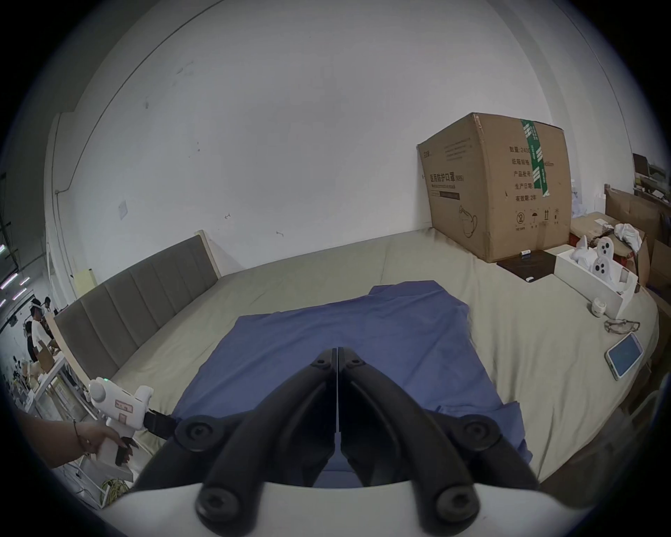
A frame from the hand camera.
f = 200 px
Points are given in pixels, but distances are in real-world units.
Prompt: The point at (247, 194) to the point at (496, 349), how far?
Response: 1.356 meters

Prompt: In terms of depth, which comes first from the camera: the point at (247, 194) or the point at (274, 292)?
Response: The point at (274, 292)

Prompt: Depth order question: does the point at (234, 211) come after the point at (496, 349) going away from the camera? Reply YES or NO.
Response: YES

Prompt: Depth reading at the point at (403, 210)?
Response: 1.090 meters

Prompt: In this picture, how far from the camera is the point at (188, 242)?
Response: 1.062 meters

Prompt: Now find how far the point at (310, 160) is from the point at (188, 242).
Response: 0.940 meters

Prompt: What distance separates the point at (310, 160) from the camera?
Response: 1.023 meters

